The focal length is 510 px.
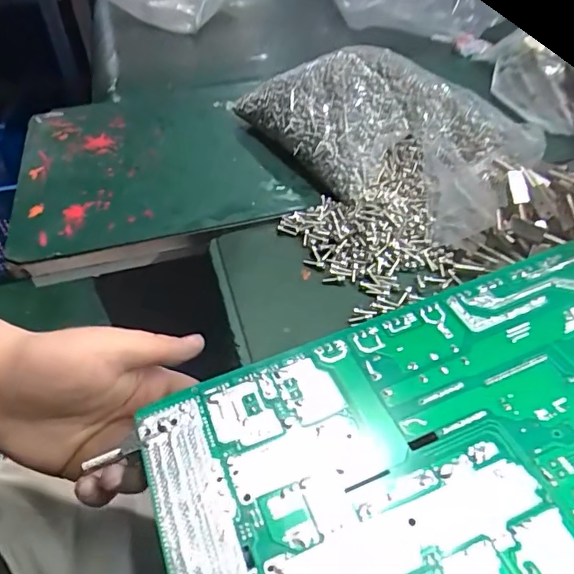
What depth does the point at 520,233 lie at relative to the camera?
0.40 metres

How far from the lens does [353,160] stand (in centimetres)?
45.5

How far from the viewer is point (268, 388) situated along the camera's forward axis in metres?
0.29

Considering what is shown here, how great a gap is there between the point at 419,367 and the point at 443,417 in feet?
0.11

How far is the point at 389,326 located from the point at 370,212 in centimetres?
14.1

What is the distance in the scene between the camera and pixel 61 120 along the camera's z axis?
60.7 cm

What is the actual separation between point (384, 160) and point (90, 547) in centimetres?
38.7

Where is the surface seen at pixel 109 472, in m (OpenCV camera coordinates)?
(-0.093, 0.098, 0.272)

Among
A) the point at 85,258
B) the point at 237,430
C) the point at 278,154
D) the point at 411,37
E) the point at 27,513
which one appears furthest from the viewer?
the point at 411,37

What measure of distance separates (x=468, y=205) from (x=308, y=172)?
0.15m

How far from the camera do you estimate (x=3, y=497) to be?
15.04 inches

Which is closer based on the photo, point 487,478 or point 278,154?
point 487,478

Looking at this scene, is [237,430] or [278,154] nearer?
[237,430]

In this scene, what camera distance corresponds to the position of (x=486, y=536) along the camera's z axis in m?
0.23

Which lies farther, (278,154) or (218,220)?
(278,154)

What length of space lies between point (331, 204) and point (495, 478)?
27.1 centimetres

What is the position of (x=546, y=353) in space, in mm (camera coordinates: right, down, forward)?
(145, 37, 287)

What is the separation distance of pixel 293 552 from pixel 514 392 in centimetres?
14.0

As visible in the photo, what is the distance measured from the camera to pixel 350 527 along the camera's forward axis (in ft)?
0.77

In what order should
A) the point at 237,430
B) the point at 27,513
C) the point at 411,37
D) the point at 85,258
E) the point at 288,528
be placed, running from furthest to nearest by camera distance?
the point at 411,37, the point at 85,258, the point at 27,513, the point at 237,430, the point at 288,528

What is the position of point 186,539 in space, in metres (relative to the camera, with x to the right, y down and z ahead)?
(-0.047, 0.118, 0.241)

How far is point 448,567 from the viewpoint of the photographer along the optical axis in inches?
8.73

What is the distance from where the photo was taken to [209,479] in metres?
0.26
